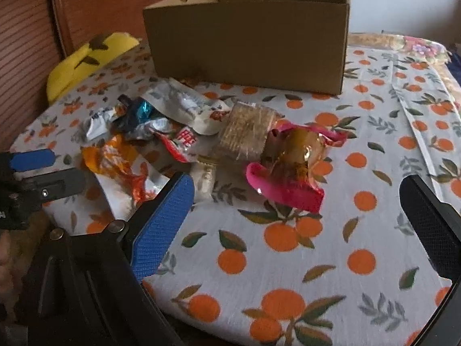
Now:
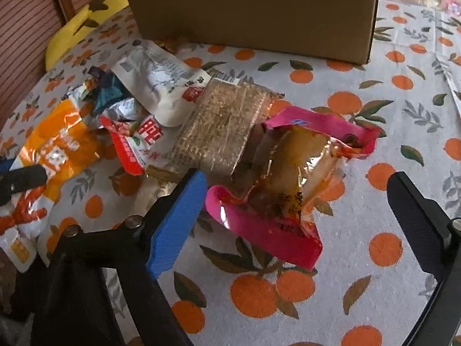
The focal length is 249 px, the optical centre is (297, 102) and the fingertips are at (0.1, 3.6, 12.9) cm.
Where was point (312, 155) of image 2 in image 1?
[311, 141]
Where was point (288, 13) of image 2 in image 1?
[283, 60]
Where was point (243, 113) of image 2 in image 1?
[261, 123]
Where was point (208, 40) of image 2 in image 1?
[218, 79]
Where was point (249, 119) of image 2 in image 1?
[266, 127]
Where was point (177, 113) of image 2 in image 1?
[209, 126]
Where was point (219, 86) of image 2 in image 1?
[242, 107]
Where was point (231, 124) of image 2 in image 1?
[255, 129]
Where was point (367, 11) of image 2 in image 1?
[339, 59]
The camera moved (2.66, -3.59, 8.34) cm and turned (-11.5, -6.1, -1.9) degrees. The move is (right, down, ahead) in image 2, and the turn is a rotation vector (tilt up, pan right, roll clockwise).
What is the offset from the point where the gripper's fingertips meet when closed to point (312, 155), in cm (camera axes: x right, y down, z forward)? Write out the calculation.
In image 1: (311, 141)
Lens distortion: small
With the camera's turn undone = (311, 141) rotated by (11.5, 6.1, 1.9) degrees = (337, 92)
Disparity in y = 92 - 155 = -63 px
Pixels from centre = 92 - 102 = -10 px
Depth = (focal length * move down - pixels from centre * move ahead) / disparity = (249 * (-3.59) - (-10) * 8.34) / (-63) = (-893.91 - (-83.4)) / (-63) = -810.51 / (-63) = 12.9 cm
Right of the camera = (x - centre x) * depth / focal length = (312 - 297) * 12.9 / 249 = 0.8 cm
Down from the camera = (y - centre y) * depth / focal length = (155 - 102) * 12.9 / 249 = 2.7 cm
Offset = (right, down, depth) - fingertips = (0.8, 2.7, 12.9) - (0.1, 3.6, 12.9) = (0.7, -0.9, 0.0) cm
Between the fingers? yes
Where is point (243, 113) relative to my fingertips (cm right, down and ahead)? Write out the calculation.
In image 1: (261, 123)
Lens distortion: small
With the camera's turn undone = (261, 123) rotated by (11.5, 6.1, 1.9) degrees = (288, 72)
Disparity in x = 288 - 243 = 45 px
Pixels from centre = 288 - 297 = -9 px
Depth = (focal length * move right - pixels from centre * move ahead) / disparity = (249 * 2.66 - (-9) * 8.34) / 45 = (662.34 - (-75.06)) / 45 = 737.4 / 45 = 16.4 cm
Right of the camera = (x - centre x) * depth / focal length = (243 - 297) * 16.4 / 249 = -3.6 cm
Down from the camera = (y - centre y) * depth / focal length = (113 - 102) * 16.4 / 249 = 0.7 cm
Offset = (right, down, depth) - fingertips = (-3.6, 0.7, 16.4) - (0.1, 3.6, 12.9) = (-3.7, -2.9, 3.5) cm
Between the fingers? no
